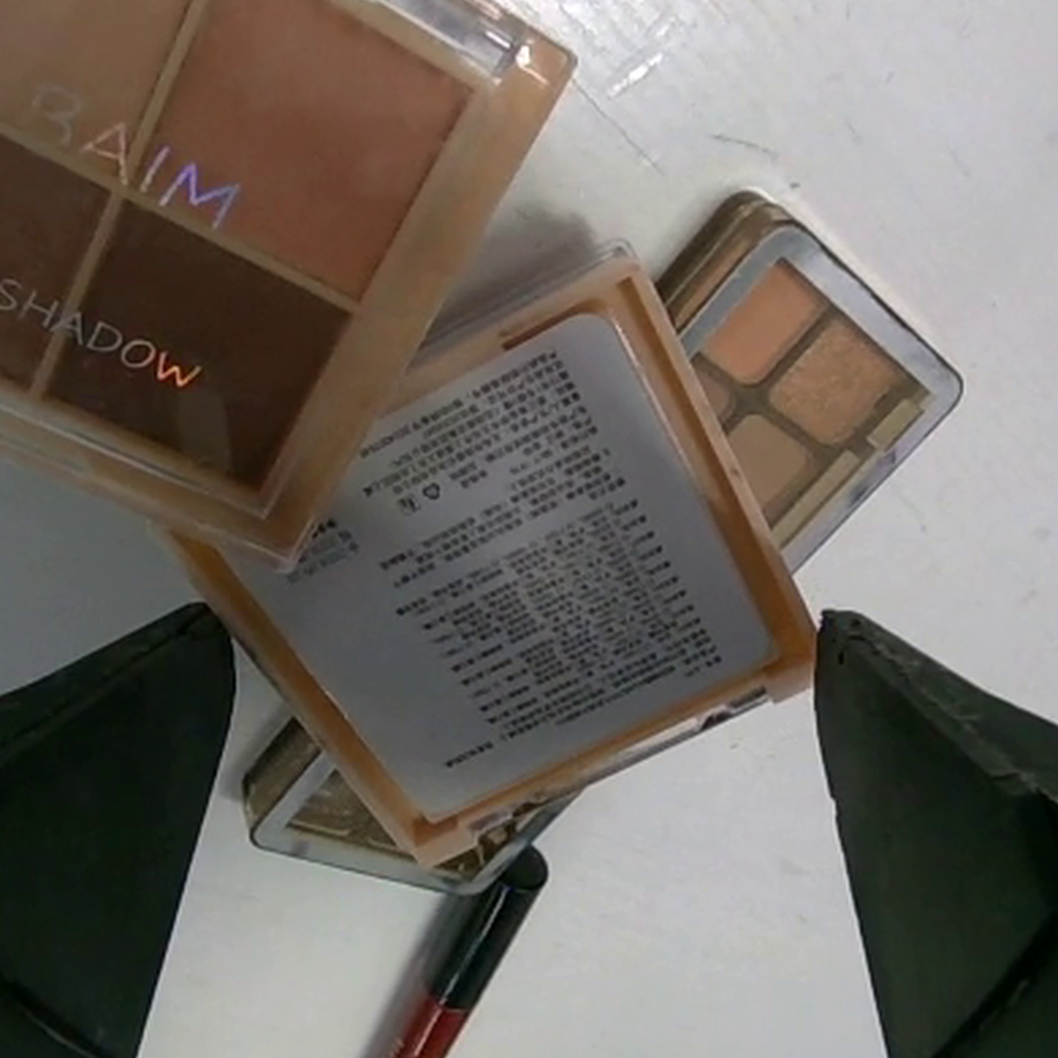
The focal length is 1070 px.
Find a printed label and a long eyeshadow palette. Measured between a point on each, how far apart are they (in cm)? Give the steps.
Printed label: at (514, 590), depth: about 14.2 cm
Long eyeshadow palette: at (118, 155), depth: about 10.3 cm
Difference across the image: about 5.8 cm
Depth difference = 14.2 - 10.3 = 3.9 cm
Straight-line distance = sqrt(difference across the image^2 + depth difference^2) = sqrt(5.8^2 + 3.9^2) = 7.0 cm
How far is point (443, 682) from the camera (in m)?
0.146
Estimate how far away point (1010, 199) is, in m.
0.164
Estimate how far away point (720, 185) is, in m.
0.146
